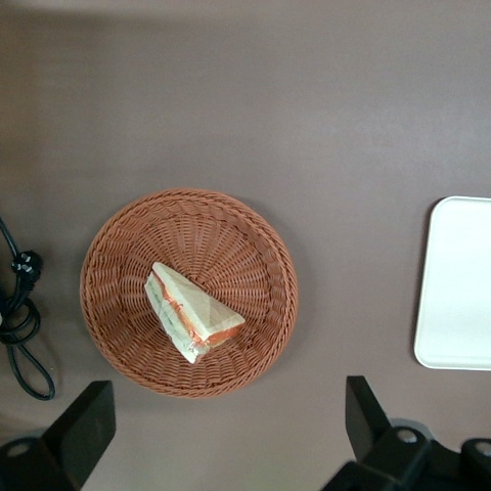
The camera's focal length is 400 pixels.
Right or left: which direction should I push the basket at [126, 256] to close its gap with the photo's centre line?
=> Right
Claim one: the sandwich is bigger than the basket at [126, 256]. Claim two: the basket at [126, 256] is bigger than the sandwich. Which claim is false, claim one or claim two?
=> Claim one
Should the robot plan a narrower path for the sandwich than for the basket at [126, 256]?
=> Yes
